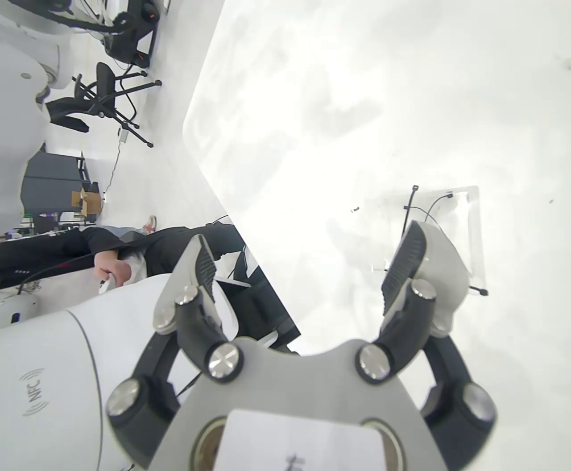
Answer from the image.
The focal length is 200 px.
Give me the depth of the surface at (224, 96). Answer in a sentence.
The depth of the surface at (224, 96) is 16.1 in.
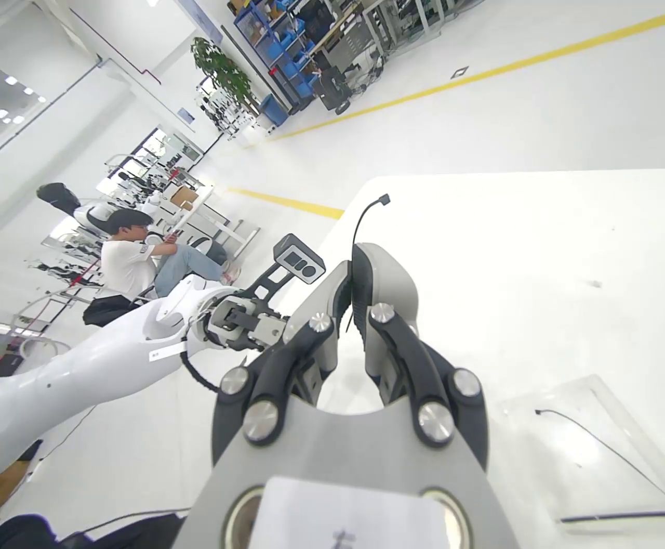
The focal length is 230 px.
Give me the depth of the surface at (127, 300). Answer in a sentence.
The depth of the surface at (127, 300) is 81.3 in.
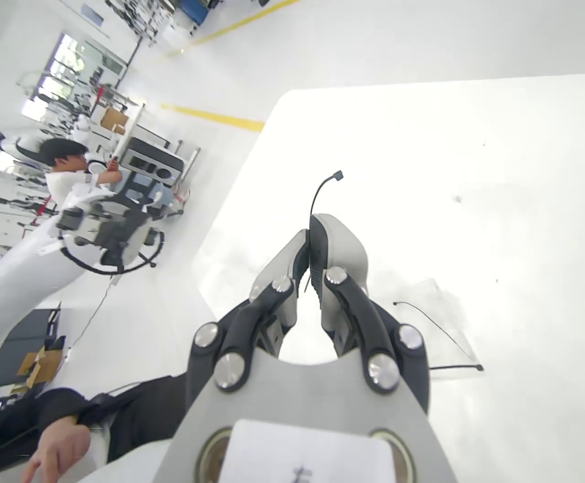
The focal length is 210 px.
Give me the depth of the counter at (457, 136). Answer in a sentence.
The depth of the counter at (457, 136) is 11.7 in.
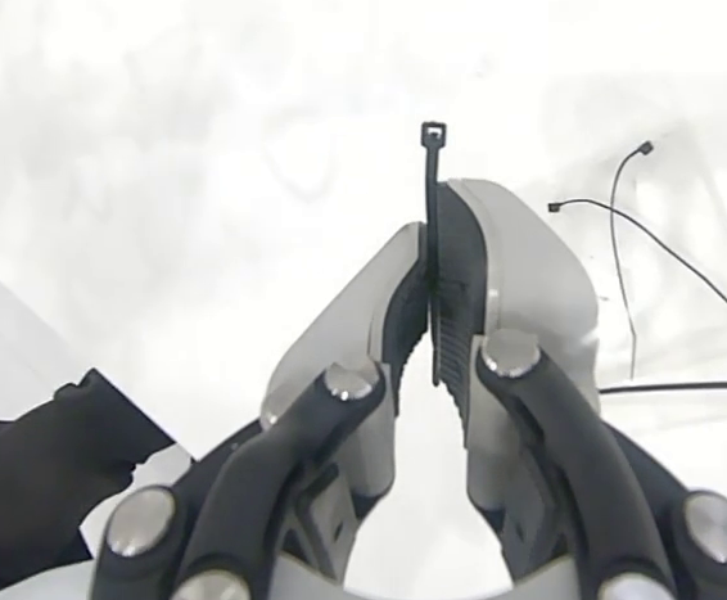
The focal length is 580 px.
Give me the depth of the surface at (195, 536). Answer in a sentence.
The depth of the surface at (195, 536) is 2.9 in.
